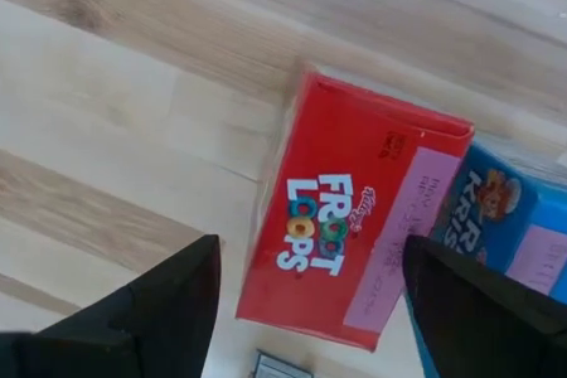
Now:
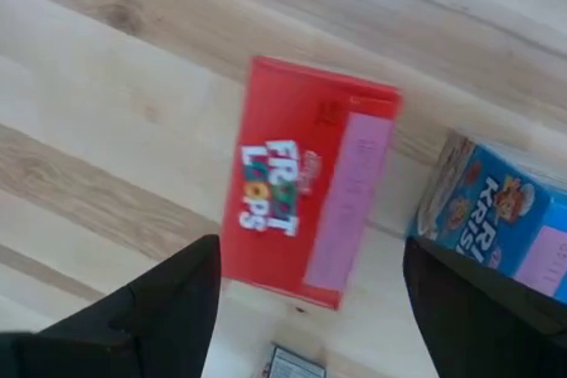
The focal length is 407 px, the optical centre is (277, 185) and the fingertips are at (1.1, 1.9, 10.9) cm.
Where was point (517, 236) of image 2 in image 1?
[503, 236]
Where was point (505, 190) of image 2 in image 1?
[489, 185]
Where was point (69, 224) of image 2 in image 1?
[37, 236]
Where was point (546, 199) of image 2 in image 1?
[533, 195]
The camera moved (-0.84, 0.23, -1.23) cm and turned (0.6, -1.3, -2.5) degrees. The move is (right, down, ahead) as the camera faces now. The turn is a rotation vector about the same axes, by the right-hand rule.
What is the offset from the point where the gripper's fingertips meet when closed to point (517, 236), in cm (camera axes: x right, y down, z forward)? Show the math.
Same point in image 1: (503, 236)
Lens distortion: small
With the camera's turn undone = (503, 236) rotated by (-0.6, 1.3, 2.5) degrees = (513, 251)
Disparity in y = 251 - 236 = 15 px
Pixels from centre = 251 - 185 = 66 px
Depth = (focal length × move down - pixels from centre × move ahead) / disparity = (407 × 0.23 - 66 × (-1.23)) / 15 = (93.61 - (-81.18)) / 15 = 174.79 / 15 = 11.7 cm
Right of the camera = (x - centre x) × depth / focal length = (517 - 277) × 11.7 / 407 = 6.9 cm
Down from the camera = (y - centre y) × depth / focal length = (236 - 185) × 11.7 / 407 = 1.5 cm
Offset = (right, down, depth) - fingertips = (6.9, 1.5, 11.7) - (1.1, 1.9, 10.9) = (5.8, -0.4, 0.8) cm
Would the fingertips close on that exact spot? no
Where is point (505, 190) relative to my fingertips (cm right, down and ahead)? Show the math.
Same point in image 1: (489, 185)
Lens distortion: small
With the camera's turn undone = (489, 185) rotated by (-0.6, 1.3, 2.5) degrees = (501, 199)
Disparity in y = 199 - 190 = 9 px, too small to triangulate
Estimated depth ≈ 13.6 cm
Right of the camera = (x - centre x) × depth / focal length = (505 - 277) × 13.6 / 407 = 7.6 cm
Down from the camera = (y - centre y) × depth / focal length = (190 - 185) × 13.6 / 407 = 0.2 cm
Offset = (right, down, depth) - fingertips = (7.6, 0.2, 13.6) - (1.1, 1.9, 10.9) = (6.5, -1.7, 2.7) cm
Would the fingertips close on that exact spot? no
